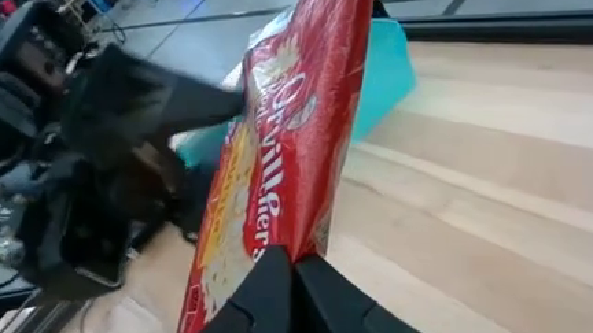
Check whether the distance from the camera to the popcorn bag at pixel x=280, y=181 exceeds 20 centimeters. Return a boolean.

false

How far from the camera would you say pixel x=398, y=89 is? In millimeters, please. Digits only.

476

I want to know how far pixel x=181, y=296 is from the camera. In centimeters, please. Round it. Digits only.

47

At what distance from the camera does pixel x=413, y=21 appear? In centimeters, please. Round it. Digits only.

54

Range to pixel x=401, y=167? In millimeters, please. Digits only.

416

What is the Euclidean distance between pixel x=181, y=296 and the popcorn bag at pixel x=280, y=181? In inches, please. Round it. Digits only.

15

